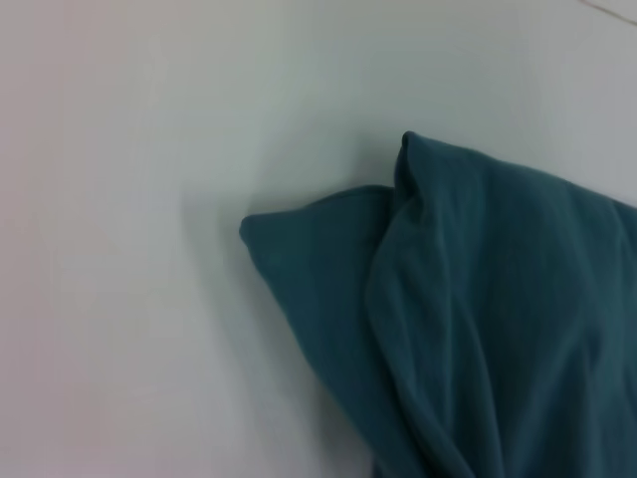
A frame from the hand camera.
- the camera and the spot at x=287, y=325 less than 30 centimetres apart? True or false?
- true
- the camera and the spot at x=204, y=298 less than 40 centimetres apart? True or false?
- true
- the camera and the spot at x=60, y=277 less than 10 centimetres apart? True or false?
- false
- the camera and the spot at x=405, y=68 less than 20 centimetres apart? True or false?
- false
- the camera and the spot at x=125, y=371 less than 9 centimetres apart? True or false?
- false
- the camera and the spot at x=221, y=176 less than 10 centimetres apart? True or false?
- false
